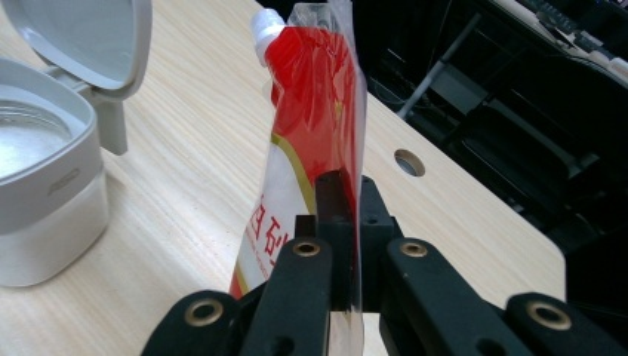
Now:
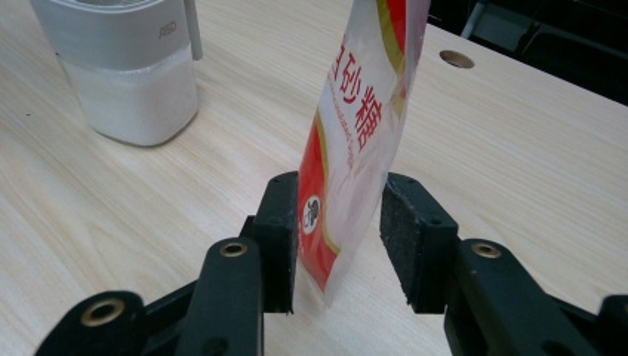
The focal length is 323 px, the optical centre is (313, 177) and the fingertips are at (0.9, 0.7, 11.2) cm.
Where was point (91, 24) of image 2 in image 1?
out of view
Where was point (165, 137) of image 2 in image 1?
[50, 274]
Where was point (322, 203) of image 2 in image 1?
out of view
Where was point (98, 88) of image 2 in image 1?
out of view
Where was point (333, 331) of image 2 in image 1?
out of view
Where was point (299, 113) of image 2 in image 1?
[230, 231]
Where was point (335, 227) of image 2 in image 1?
out of view
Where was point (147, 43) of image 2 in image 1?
[33, 204]
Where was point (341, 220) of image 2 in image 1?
out of view
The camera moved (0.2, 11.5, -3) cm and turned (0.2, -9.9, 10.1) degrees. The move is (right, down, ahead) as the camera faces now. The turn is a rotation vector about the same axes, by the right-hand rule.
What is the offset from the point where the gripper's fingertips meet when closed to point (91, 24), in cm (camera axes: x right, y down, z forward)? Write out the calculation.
Same point in image 1: out of view, so can't triangulate
Depth ≈ 17.4 cm
Right of the camera ≈ -12.1 cm
Down from the camera ≈ -8.3 cm
Offset = (right, down, depth) − fingertips = (-12.1, -8.3, 17.4) − (0.9, 0.7, 11.2) = (-13.0, -9.0, 6.2) cm
Between the fingers? no
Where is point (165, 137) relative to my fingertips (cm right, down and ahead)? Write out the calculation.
Same point in image 1: (50, 274)
Lens distortion: small
Without the rotation = (50, 274) rotated by (-0.2, 9.9, -10.1) degrees = (150, 300)
Parallax in y = 300 − 137 = 163 px
Pixels from centre = 300 − 177 = 123 px
Depth = (focal length × move down − pixels from centre × move ahead) / parallax = (323 × 11.5 − 123 × (-3)) / 163 = (3714.5 − (-369)) / 163 = 4083.5 / 163 = 25.1 cm
Right of the camera = (x − centre x) × depth / focal length = (165 − 313) × 25.1 / 323 = -11.5 cm
Down from the camera = (y − centre y) × depth / focal length = (137 − 177) × 25.1 / 323 = -3.1 cm
Offset = (right, down, depth) − fingertips = (-11.5, -3.1, 25.1) − (0.9, 0.7, 11.2) = (-12.4, -3.8, 13.9) cm
Between the fingers? no
